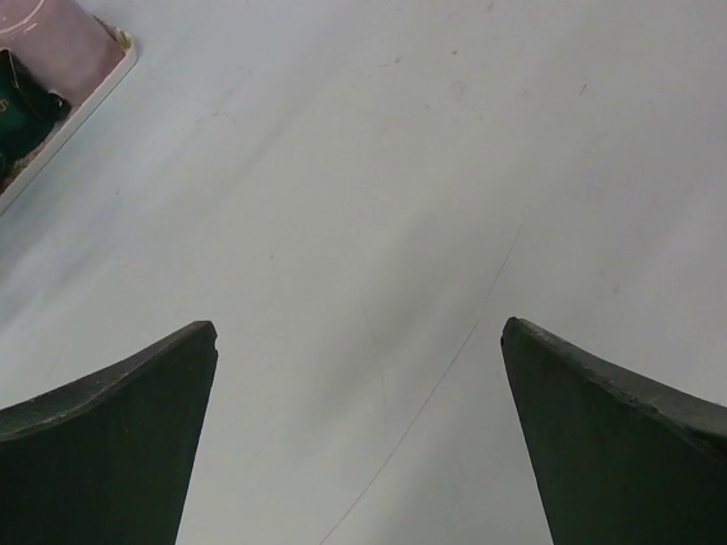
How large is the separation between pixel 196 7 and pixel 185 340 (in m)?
0.51

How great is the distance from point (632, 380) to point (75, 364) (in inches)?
16.09

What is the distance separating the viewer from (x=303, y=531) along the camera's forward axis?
0.29m

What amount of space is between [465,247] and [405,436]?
12.6 cm

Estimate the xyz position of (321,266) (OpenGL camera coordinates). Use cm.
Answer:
(-3.0, 0.4, -35.7)

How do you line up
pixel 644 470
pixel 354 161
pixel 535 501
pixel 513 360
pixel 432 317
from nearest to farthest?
pixel 644 470 < pixel 513 360 < pixel 535 501 < pixel 432 317 < pixel 354 161

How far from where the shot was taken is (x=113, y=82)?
49.8 cm

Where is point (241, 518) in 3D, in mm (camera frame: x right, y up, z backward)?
(-76, -153, -308)

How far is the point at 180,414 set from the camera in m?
0.12

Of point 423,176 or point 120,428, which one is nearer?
point 120,428

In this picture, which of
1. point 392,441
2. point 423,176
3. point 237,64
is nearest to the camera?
point 392,441

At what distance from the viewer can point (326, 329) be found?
1.108 ft

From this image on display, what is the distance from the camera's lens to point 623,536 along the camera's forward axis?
0.08 meters

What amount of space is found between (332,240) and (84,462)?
0.947 feet

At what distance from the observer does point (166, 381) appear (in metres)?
0.11

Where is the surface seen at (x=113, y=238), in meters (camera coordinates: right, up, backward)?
(-0.216, 0.029, -0.427)

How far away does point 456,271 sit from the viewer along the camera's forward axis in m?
0.33

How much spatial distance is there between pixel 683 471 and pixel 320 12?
0.48m

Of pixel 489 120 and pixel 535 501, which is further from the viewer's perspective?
pixel 489 120

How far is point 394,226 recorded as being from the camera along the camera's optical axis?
0.35 m

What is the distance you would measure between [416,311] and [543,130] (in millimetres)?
155

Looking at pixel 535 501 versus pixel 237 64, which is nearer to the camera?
pixel 535 501

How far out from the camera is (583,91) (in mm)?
348
